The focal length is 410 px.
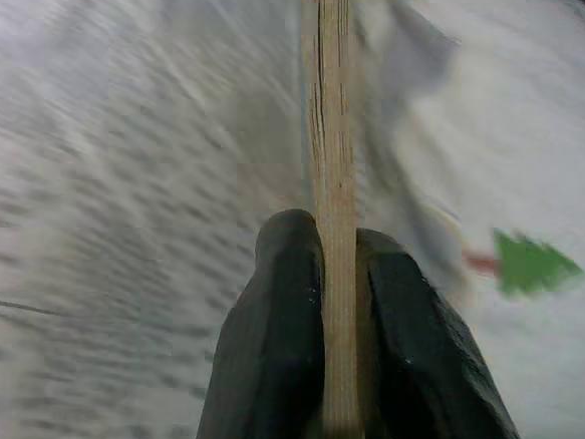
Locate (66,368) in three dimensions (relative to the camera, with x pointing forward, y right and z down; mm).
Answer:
(181, -98, 65)

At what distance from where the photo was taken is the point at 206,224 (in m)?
0.256

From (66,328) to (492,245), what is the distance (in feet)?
0.769

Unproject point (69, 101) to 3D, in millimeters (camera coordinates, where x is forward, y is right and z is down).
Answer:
(247, -134, -71)

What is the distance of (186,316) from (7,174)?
0.115m

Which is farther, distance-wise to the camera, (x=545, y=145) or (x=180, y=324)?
(x=545, y=145)

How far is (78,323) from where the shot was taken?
0.191m

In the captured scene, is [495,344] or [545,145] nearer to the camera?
[495,344]

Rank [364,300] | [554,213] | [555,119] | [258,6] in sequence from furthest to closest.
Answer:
1. [258,6]
2. [555,119]
3. [554,213]
4. [364,300]

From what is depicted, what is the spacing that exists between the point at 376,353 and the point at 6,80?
26.3 cm

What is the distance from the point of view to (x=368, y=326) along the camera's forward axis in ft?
0.221

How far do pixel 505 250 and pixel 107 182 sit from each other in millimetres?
237

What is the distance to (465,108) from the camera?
30.9 centimetres

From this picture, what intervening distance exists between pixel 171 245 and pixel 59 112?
102 mm

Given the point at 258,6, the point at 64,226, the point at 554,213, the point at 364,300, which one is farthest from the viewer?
the point at 258,6

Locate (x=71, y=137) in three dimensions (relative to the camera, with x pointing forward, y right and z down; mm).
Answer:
(236, -127, -47)

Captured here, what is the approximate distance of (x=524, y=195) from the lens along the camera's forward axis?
257mm

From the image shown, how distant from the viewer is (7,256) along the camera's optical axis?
190mm

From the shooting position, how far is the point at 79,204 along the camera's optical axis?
8.62 inches

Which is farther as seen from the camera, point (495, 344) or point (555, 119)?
point (555, 119)

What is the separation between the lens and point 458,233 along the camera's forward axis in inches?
10.27

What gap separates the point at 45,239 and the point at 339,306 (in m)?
0.181

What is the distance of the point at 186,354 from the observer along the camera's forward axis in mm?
211
